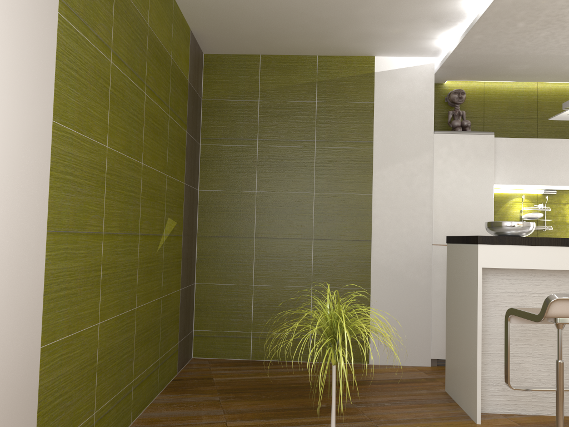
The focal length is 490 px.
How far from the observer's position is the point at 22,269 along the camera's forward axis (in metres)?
1.67

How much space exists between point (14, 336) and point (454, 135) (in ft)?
12.6

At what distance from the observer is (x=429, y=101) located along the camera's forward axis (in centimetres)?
443

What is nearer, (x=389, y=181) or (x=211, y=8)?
(x=211, y=8)

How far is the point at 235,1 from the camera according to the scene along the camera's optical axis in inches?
138

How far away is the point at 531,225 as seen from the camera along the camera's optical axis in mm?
3216

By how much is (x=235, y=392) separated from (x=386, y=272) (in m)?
1.71

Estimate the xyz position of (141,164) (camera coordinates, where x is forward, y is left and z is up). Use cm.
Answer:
(286, 83, 28)

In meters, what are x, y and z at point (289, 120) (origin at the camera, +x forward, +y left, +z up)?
(4.46, -0.05, 0.84)

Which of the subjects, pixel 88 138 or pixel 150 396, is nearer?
pixel 88 138

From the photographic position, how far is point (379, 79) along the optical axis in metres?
4.45

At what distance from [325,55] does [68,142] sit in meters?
3.02

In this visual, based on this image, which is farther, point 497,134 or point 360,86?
point 497,134

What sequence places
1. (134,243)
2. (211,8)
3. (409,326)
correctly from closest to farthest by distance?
(134,243)
(211,8)
(409,326)

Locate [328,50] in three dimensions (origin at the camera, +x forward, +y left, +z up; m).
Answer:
(4.35, -0.39, 1.44)

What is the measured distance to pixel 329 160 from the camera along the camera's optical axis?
4.43 metres

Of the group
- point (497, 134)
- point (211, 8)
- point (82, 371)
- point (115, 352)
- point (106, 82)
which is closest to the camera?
point (82, 371)

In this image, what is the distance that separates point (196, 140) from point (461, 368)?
2.77 meters

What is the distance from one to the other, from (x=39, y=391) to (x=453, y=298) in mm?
2678

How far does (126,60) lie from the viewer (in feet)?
8.47

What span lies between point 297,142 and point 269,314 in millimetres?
1561

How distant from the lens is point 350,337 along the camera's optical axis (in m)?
2.05

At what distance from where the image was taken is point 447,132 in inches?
173
